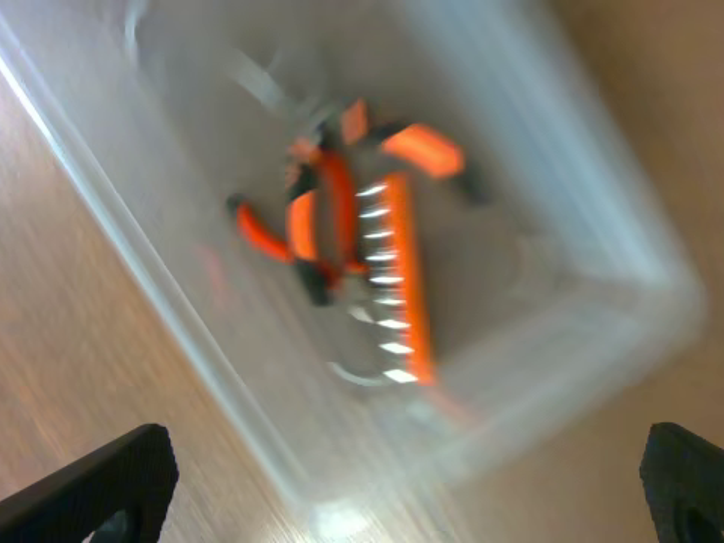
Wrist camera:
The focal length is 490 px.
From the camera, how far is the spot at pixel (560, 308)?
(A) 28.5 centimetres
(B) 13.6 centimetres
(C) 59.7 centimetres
(A)

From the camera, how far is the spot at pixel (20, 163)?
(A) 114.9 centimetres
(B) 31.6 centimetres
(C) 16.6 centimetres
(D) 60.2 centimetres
(B)

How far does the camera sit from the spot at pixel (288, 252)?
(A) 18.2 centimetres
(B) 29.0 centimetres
(B)

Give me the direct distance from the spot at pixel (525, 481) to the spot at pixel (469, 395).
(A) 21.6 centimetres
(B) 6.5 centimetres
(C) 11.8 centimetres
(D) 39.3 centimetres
(B)

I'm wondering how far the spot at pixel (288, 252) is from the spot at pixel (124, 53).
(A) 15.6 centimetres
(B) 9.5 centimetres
(A)

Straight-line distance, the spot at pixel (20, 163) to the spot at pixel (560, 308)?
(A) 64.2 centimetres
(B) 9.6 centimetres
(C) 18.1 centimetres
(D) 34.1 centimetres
(D)

